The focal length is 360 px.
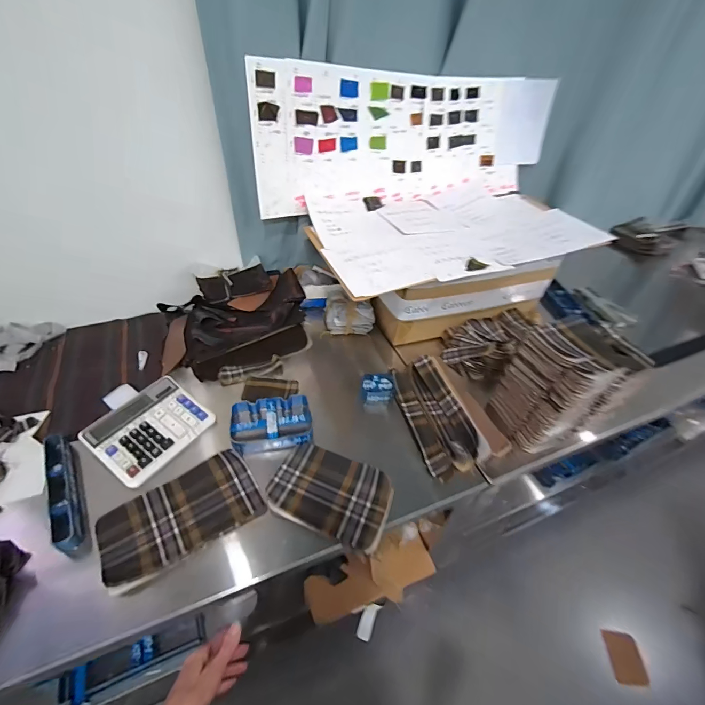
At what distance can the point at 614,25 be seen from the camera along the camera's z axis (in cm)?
83.2

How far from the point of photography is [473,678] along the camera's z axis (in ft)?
3.560

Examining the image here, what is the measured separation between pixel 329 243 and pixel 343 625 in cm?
111.1

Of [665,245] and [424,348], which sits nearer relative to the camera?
[424,348]

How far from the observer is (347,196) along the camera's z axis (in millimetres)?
909

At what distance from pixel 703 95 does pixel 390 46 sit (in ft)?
3.257

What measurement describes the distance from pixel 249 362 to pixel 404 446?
0.404 m

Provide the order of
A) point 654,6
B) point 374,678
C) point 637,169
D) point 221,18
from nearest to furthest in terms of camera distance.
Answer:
point 221,18, point 654,6, point 374,678, point 637,169

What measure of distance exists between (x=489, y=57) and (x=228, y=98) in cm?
65.3

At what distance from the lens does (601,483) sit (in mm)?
1264

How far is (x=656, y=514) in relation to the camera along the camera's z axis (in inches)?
56.69

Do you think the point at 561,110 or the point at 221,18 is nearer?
the point at 221,18

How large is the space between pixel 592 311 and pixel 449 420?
25.02 inches

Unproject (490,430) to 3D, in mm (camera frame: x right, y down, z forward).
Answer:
(276, 155, 726)

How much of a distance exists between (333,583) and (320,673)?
48.3cm

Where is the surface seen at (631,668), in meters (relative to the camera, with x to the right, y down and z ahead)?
(0.787, 0.891, 1.033)

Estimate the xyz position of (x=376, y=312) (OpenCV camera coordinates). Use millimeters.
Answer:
(61, -103, 923)

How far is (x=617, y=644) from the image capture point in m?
1.076

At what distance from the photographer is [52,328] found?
2.854ft

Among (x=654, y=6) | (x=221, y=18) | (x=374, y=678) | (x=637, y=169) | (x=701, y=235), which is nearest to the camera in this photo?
(x=221, y=18)

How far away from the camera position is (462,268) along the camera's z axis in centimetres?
72.5

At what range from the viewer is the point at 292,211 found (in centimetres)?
86.7
